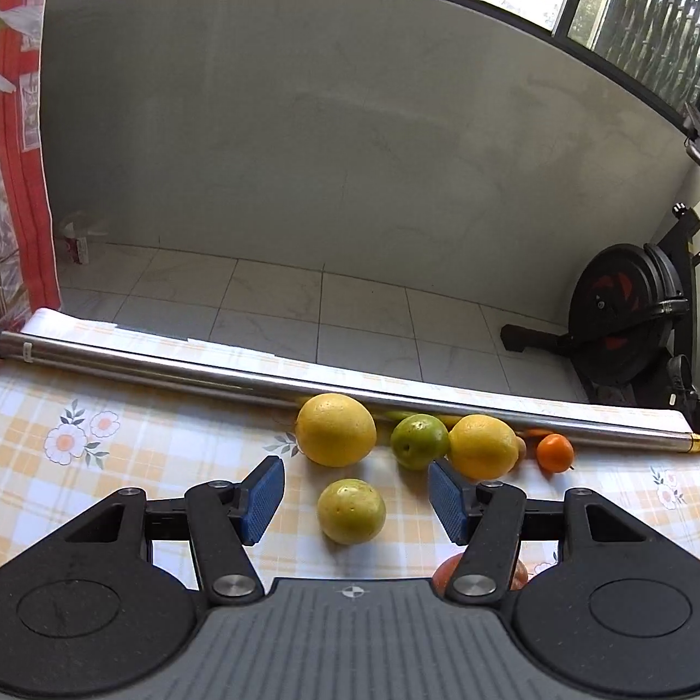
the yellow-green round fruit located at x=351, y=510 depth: 0.257 m
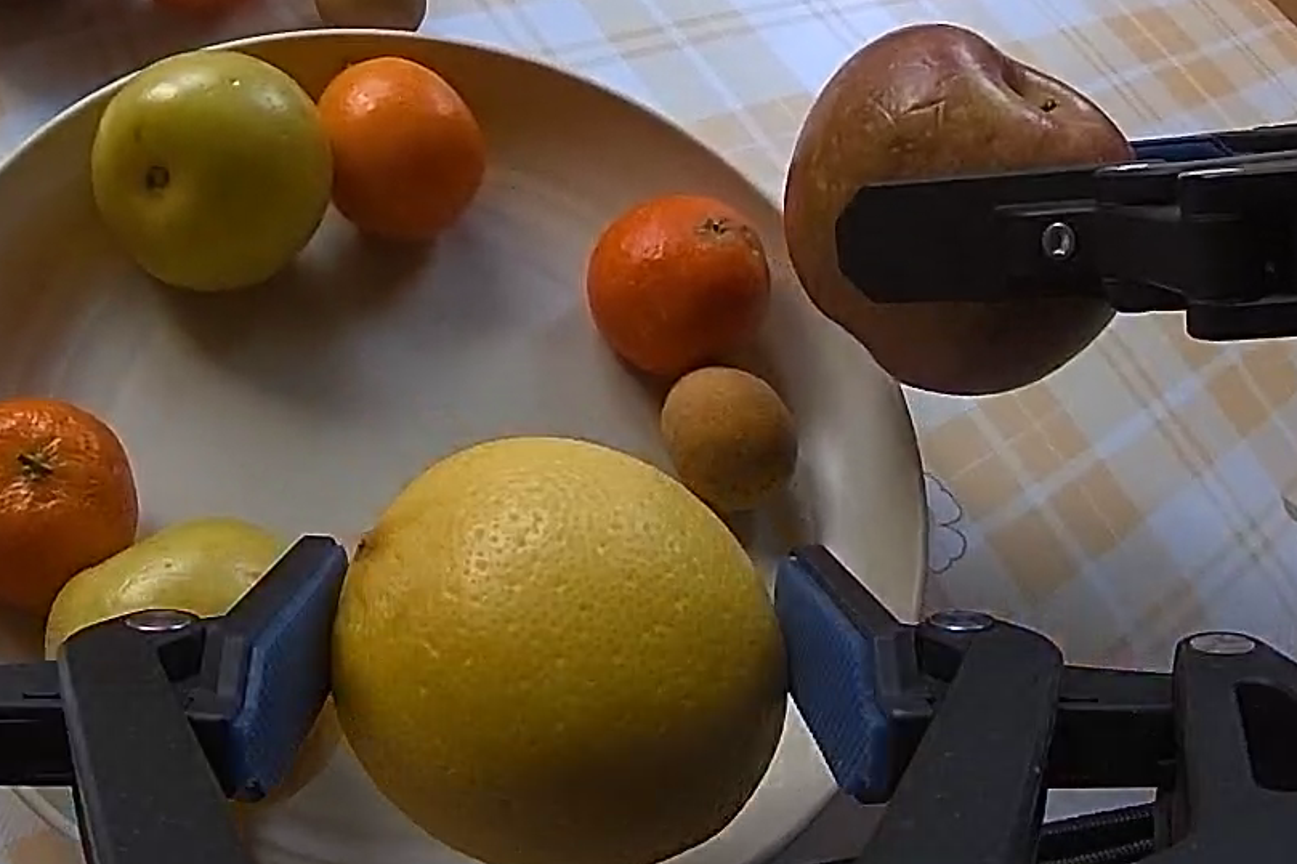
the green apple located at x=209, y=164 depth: 0.217 m
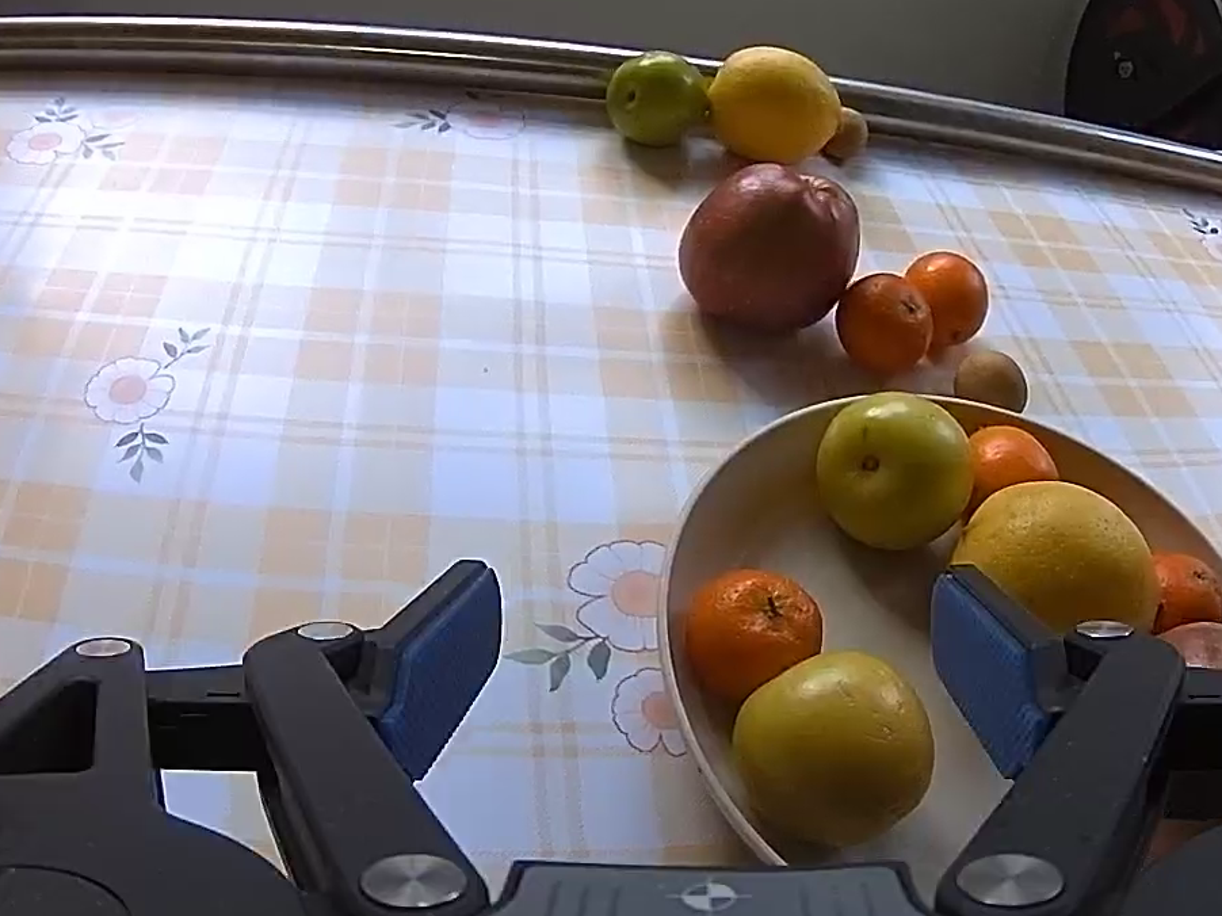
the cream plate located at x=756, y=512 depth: 0.301 m
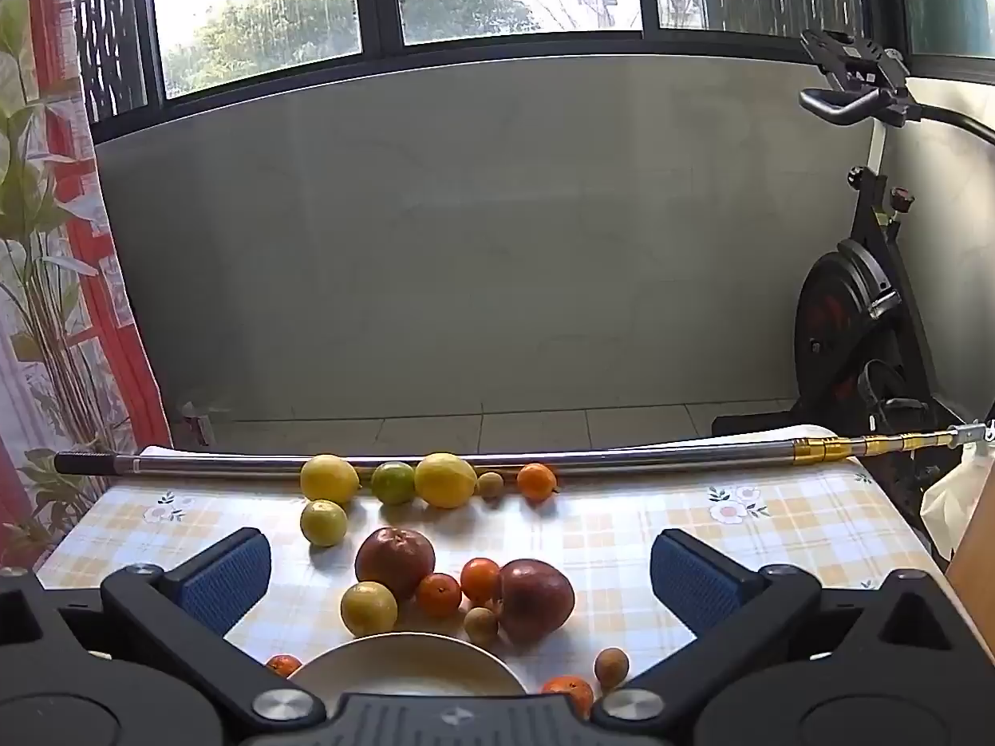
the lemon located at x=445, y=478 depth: 0.593 m
